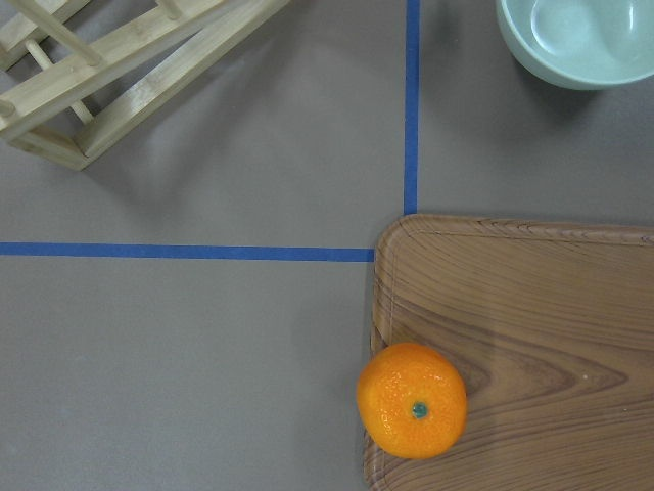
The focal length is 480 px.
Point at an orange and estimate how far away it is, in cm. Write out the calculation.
Pixel: (413, 400)
Opposite edges: (412, 343), (412, 458)
Size in the image = 458 - 343 = 115 px
Actual size: about 6.9 cm
Depth = focal length * actual size / size in the image = 480 * 6.9 / 115 = 28.8 cm
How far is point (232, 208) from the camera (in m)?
0.359
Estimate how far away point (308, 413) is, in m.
0.352
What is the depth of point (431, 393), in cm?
28.7
